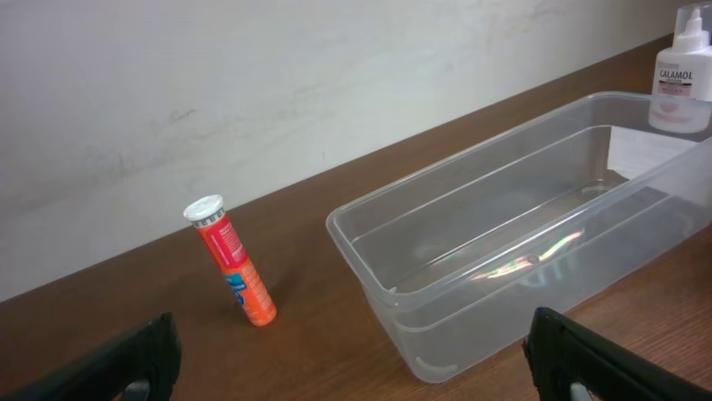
1. what's the side-to-side gap from the fingers to the orange tube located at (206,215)
Answer in cm.
left 12.1 cm
2. what's the side-to-side gap from the fingers to the container located at (495,237)
Answer in cm.
right 14.2 cm
3. what's the side-to-side gap from the fingers to the bottle located at (683,62)
Answer in cm.
right 28.1 cm
4. Should the arm shift up or down, in the image from its camera, to be aimed at the bottle located at (683,62)?
up
5. remaining end effector advance to the container located at (495,237) in cm?
around 24.5 cm
